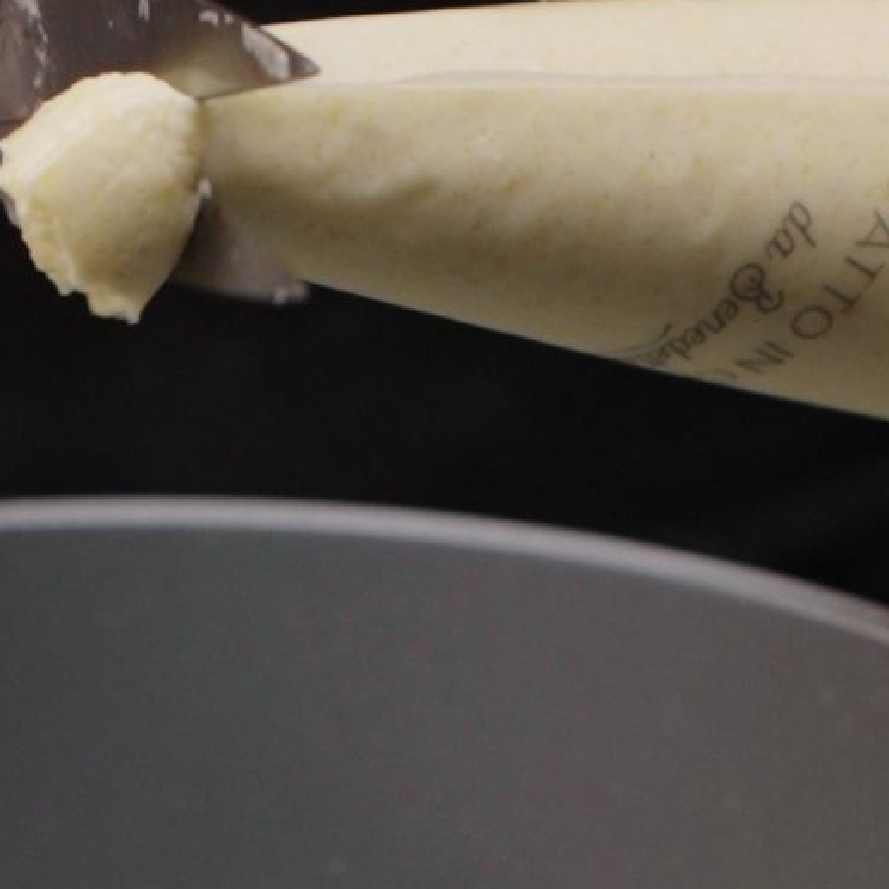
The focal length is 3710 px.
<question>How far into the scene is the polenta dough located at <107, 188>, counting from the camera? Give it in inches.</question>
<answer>18.3 in</answer>
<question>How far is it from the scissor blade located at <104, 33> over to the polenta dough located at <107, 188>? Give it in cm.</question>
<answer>2.3 cm</answer>
